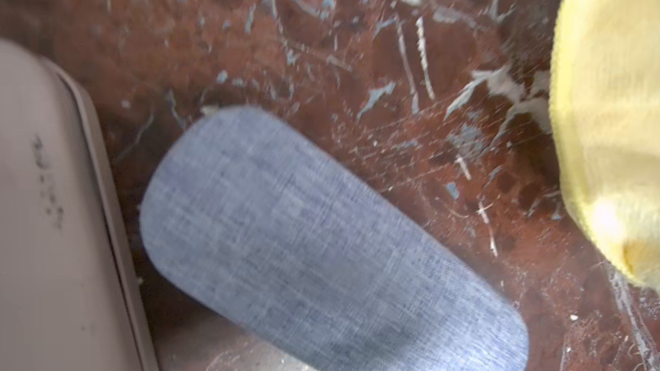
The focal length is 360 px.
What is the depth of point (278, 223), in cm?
11.4
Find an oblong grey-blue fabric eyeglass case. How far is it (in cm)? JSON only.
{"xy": [267, 232], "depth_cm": 11.3}
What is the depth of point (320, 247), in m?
0.117
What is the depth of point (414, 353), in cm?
13.1
